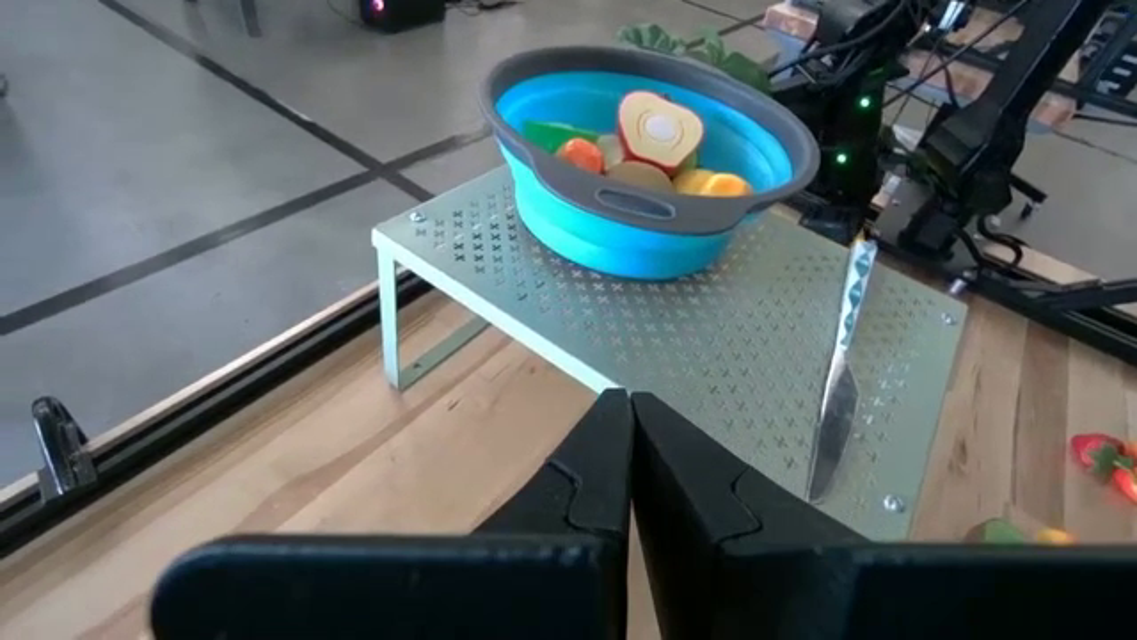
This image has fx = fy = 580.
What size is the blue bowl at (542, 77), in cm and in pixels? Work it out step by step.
True span ~ 14.8 cm
Edge pixels: (498, 137), (789, 195)
Span in the image = sqrt((789 - 498)**2 + (195 - 137)**2) = 297 px
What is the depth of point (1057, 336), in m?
0.640
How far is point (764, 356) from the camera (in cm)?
31.4
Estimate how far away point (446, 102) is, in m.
2.750
